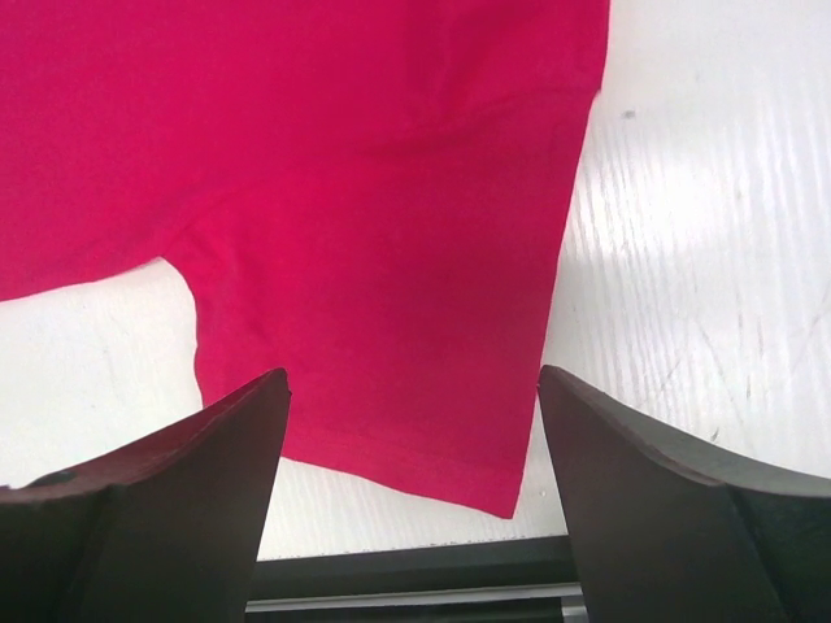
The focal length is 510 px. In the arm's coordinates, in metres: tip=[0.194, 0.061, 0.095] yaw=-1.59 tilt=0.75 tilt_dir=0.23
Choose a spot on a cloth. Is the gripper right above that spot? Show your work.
Cloth: at (347, 169)
Where the gripper would land: (457, 326)
Error right in the image: about -0.050 m
Error up in the image: about 0.072 m
Image right, in the arm's axes = (cos(yaw), sin(yaw)) = (cos(-1.59), sin(-1.59)) = (-0.019, -1.000)
Image up, in the arm's axes = (-sin(yaw), cos(yaw)) = (1.000, -0.019)
Move = error right * image right + error up * image up = -0.050 * (-0.019, -1.000) + 0.072 * (1.000, -0.019) = (0.073, 0.049) m
Goal = tip + move = (0.194, 0.061) + (0.073, 0.049) = (0.267, 0.110) m
Length of the move = sqrt(0.073^2 + 0.049^2) = 0.088 m
Lined up (within 0.02 m)? 0.088 >= 0.02, so no
